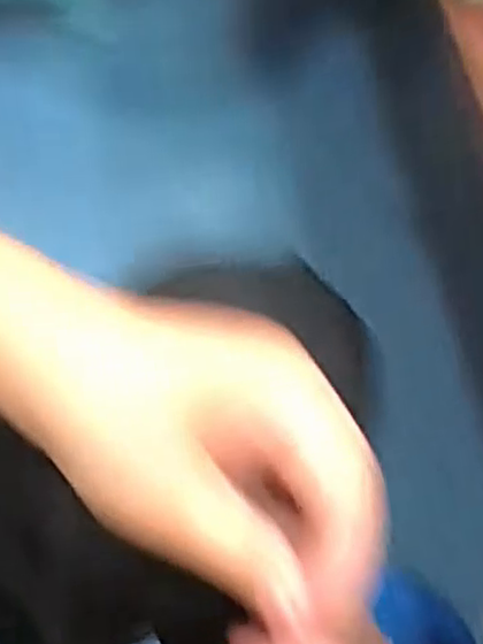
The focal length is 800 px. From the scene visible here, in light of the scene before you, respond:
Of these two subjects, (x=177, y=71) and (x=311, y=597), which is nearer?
(x=311, y=597)

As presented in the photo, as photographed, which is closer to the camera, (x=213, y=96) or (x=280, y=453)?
(x=280, y=453)

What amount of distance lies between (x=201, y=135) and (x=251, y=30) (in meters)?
0.18

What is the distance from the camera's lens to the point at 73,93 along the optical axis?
4.687ft

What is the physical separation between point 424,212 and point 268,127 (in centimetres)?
31.9

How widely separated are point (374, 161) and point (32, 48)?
57.5cm

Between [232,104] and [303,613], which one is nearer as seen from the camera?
[303,613]

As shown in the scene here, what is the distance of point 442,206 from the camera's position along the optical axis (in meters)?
1.24

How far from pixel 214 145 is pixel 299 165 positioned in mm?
152

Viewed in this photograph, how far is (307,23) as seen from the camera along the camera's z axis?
1.35 metres

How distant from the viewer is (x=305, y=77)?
4.406 feet

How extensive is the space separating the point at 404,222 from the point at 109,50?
550mm

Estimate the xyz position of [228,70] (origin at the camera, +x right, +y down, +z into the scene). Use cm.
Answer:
(-1.9, -39.8, 139.6)

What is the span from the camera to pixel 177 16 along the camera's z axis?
1.35 metres

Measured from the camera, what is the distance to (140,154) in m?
1.47

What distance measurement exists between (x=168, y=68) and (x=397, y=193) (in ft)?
1.42

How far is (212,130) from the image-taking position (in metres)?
1.44

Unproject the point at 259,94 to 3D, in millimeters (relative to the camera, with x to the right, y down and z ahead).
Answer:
(31, -359, 1387)

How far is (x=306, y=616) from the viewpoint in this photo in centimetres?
21.1

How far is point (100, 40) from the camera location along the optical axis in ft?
4.52

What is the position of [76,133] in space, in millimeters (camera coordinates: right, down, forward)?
(-283, -313, 1466)
